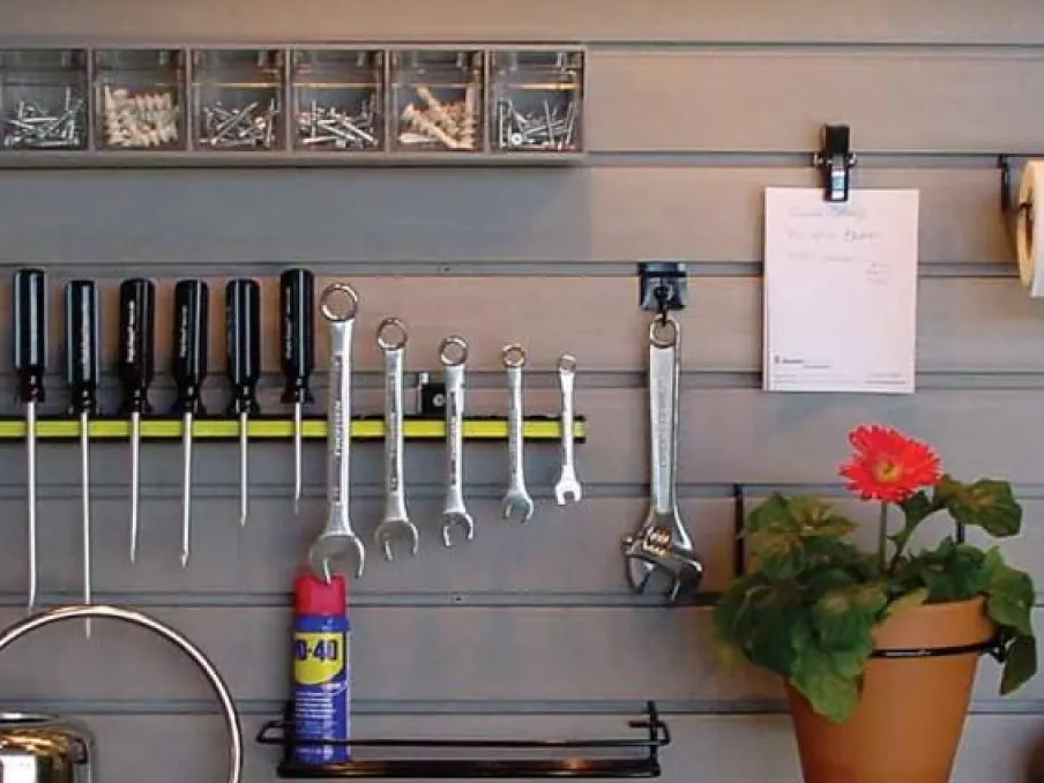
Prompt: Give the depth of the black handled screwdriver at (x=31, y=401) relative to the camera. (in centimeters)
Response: 167.6 cm

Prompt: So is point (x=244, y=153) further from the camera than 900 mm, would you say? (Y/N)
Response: Y

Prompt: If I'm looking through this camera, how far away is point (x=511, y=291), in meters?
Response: 1.700 m

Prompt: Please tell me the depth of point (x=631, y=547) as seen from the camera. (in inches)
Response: 66.7 in

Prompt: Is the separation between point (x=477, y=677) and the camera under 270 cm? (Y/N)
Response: Y

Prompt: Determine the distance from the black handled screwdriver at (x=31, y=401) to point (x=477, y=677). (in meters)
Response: 0.342 m

